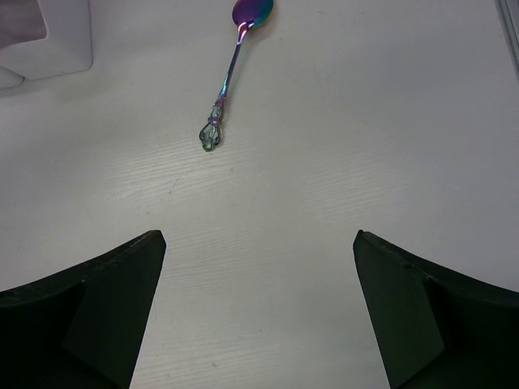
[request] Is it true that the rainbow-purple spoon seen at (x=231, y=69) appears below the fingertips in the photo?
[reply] No.
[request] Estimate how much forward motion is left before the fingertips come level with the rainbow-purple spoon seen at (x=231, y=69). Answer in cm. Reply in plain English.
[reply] Still 25.1 centimetres.
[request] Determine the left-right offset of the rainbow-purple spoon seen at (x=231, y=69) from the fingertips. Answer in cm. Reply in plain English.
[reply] 3.0 centimetres to the left to line up with the rainbow-purple spoon seen at (x=231, y=69).
